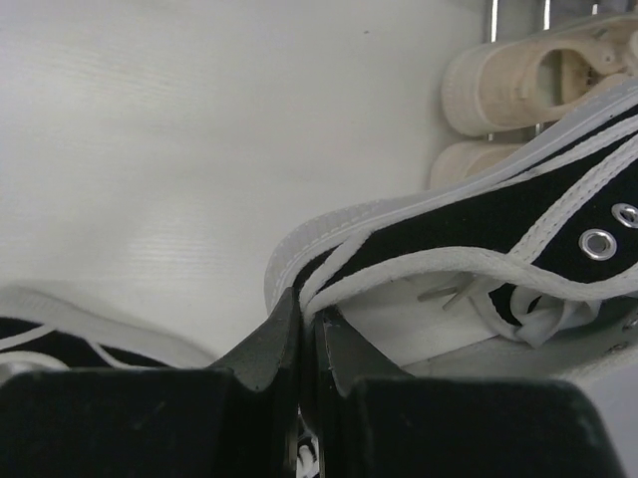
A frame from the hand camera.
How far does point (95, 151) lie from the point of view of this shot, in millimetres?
Roughly 322mm.

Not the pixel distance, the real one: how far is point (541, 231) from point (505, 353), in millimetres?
Roughly 56mm.

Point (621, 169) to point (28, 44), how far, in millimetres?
Roughly 378mm.

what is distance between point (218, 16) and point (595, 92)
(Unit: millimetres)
Roughly 314mm.

